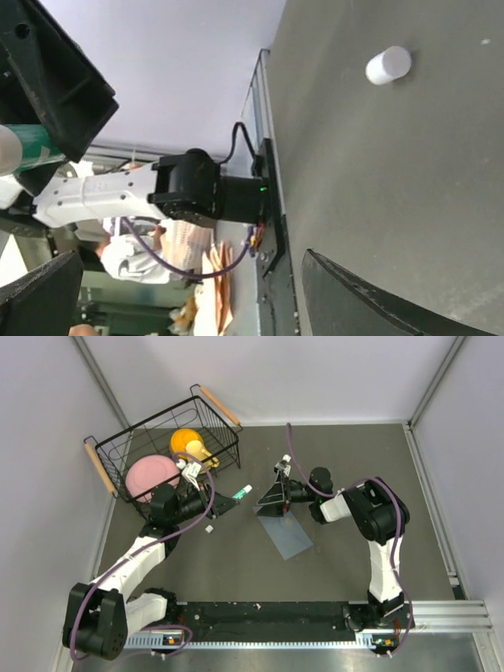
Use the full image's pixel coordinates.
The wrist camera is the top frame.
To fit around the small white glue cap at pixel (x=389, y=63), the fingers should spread 19 mm.
